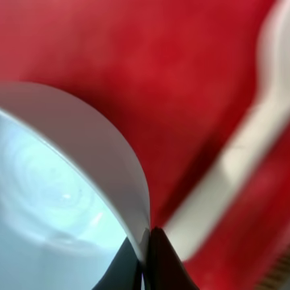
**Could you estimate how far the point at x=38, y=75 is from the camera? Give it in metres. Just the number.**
0.125

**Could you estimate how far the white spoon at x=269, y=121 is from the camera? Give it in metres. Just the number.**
0.113

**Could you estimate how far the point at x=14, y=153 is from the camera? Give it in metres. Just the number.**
0.127

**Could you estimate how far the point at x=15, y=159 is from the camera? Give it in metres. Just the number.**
0.129

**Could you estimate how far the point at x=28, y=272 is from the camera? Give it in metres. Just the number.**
0.133

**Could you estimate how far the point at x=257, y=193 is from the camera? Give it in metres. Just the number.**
0.131

